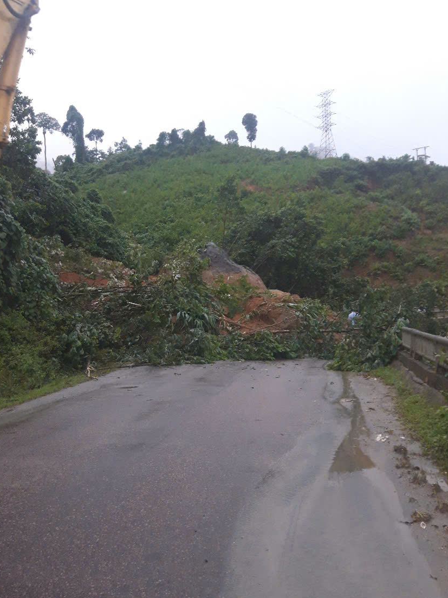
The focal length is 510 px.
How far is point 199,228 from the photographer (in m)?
36.1

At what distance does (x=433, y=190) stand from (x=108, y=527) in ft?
154

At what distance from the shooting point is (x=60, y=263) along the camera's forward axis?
1739cm

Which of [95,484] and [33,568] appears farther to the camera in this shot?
[95,484]

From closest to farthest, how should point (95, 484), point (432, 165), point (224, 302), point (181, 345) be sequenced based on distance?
1. point (95, 484)
2. point (181, 345)
3. point (224, 302)
4. point (432, 165)

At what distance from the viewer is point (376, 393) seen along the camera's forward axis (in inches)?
343

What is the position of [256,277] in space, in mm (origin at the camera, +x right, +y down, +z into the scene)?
(1574, -1024, 24603)

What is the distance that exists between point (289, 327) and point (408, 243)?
84.0 feet

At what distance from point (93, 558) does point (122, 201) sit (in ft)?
137

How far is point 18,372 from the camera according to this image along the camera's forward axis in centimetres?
918

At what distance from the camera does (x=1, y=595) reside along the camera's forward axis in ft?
9.16

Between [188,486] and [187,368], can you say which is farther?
[187,368]

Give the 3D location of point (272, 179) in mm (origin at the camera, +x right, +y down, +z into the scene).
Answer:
(4526, -11127, 47343)

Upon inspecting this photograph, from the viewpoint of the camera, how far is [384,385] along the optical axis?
30.7 ft

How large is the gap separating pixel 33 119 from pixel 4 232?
1221 cm

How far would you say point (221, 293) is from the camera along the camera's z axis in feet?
55.1

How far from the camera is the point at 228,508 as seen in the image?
156 inches

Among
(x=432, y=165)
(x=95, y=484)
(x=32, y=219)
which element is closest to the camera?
(x=95, y=484)

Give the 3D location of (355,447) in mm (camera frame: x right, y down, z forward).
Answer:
(1473, 1662, 5647)

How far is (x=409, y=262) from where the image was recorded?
117 ft

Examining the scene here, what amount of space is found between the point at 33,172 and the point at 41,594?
22555mm

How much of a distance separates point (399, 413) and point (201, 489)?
12.4 ft

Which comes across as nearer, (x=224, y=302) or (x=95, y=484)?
(x=95, y=484)
